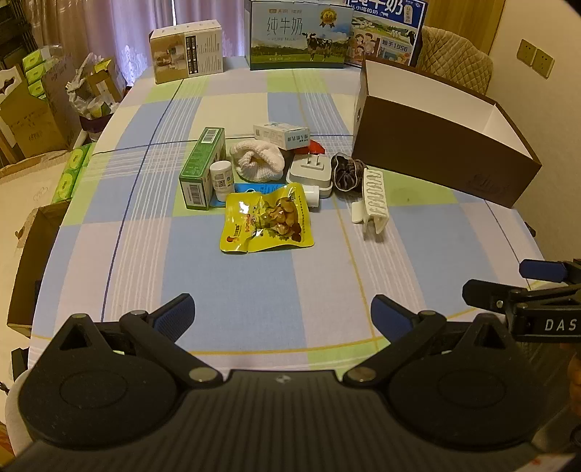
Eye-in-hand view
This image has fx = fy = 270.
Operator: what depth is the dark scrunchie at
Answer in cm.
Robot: 35.4
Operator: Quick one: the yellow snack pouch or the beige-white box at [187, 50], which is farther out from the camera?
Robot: beige-white box
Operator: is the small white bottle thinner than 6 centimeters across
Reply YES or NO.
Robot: YES
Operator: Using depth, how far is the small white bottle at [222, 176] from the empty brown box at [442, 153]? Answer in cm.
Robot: 32.5
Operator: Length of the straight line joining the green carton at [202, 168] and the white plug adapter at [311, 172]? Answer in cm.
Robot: 14.2
